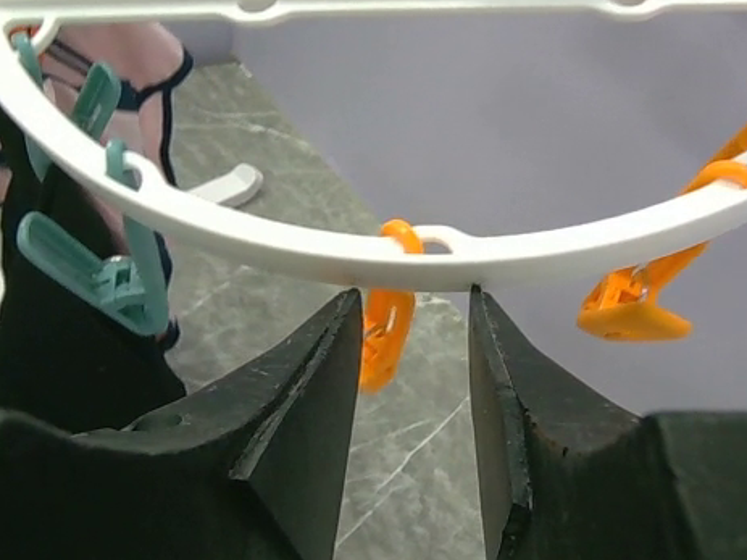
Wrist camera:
What is the current distance between the fingertips and the smaller garment at (65, 367), in meters? Reply in plain English.
=> Measured at the fingertips, my distance to the smaller garment at (65, 367) is 0.204 m.
